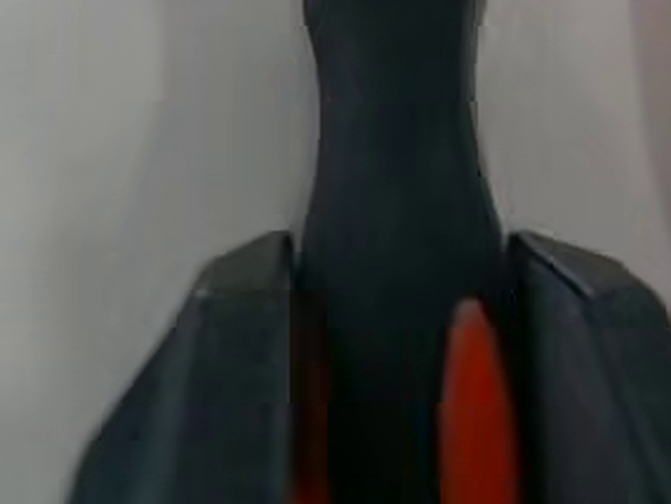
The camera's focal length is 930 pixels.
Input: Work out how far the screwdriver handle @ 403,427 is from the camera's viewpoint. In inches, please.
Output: The camera is 3.2in from the screwdriver handle @ 403,427.
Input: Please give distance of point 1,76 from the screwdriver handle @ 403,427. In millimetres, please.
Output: Just about 62mm.
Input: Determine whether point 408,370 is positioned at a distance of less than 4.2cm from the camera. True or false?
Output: false
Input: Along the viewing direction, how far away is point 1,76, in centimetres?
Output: Point 1,76 sits about 10.6cm away.
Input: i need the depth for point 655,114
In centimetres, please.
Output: Maybe 11.2cm.
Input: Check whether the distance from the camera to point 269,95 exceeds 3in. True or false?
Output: true
